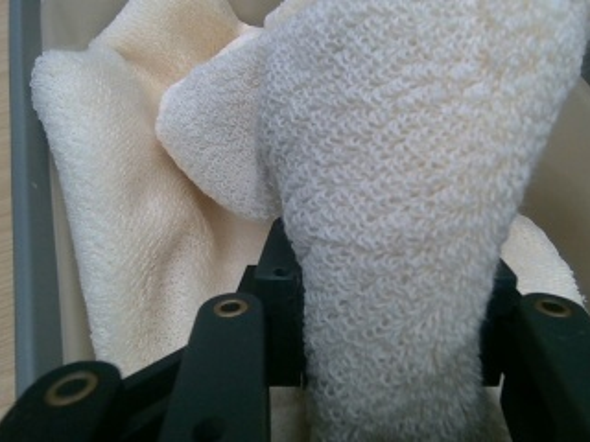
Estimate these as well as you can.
Need depth of the towel at (413, 185) from the camera. In meters, please.

0.069 m.

Need depth of point (174, 100) from the camera. In meters, please.

0.139 m.

Need depth of point (406, 323) from the camera. In meters, please.

0.071 m.

Need depth of point (447, 58) from the camera. In meters, please.

0.067 m.

Need depth of point (124, 341) from the camera. In meters, please.

0.115 m.

Need depth of point (389, 39) from the camera. In meters, please.

0.070 m.

